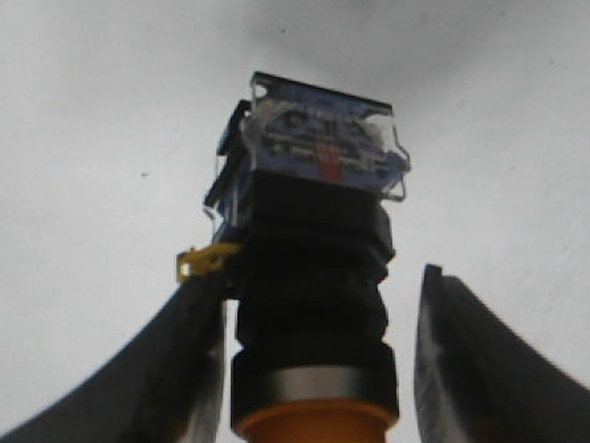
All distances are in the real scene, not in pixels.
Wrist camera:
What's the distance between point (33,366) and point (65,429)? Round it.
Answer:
20 centimeters
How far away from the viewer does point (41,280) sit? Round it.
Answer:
23 centimeters
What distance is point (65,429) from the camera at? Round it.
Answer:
7 centimeters
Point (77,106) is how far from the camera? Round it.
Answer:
19 centimeters
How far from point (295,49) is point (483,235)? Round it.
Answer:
8 centimeters
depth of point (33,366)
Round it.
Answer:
26 centimeters
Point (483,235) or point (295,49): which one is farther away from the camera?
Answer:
Point (483,235)
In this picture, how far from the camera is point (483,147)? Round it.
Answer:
19 centimeters
